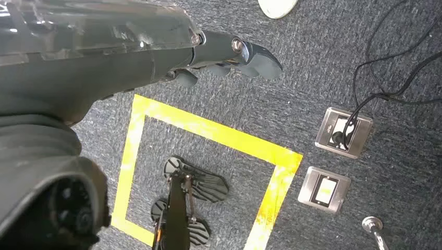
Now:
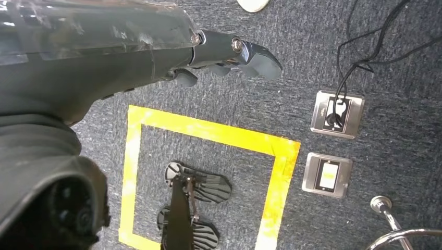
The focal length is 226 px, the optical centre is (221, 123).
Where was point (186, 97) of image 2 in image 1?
[194, 94]
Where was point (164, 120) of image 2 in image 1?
[169, 114]
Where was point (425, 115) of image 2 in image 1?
[429, 146]
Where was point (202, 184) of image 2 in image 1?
[200, 182]
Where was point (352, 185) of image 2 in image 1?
[347, 202]
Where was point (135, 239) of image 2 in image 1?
[127, 225]
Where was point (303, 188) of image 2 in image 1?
[299, 199]
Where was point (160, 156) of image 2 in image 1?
[160, 149]
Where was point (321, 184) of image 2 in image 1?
[317, 198]
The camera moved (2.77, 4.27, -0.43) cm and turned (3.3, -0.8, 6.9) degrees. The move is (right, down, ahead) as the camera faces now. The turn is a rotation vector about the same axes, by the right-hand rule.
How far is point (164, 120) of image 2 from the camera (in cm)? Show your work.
Match in image 1: (169, 114)
Lens distortion: small
With the camera's turn undone = (169, 114) rotated by (-3.3, 0.8, -6.9) degrees = (172, 133)
Parallax in y = 133 - 120 = 13 px
Pixels from centre = 133 - 123 = 10 px
Depth = (focal length × move down - pixels from centre × move ahead) / parallax = (226 × 4.27 - 10 × (-0.43)) / 13 = (965.02 - (-4.3)) / 13 = 969.32 / 13 = 74.6 cm
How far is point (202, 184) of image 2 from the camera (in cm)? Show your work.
Match in image 1: (200, 182)
Lens distortion: small
With the camera's turn undone = (200, 182) rotated by (-3.3, 0.8, -6.9) degrees = (211, 198)
Parallax in y = 198 - 184 = 14 px
Pixels from centre = 198 - 123 = 75 px
Depth = (focal length × move down - pixels from centre × move ahead) / parallax = (226 × 4.27 - 75 × (-0.43)) / 14 = (965.02 - (-32.25)) / 14 = 997.27 / 14 = 71.2 cm
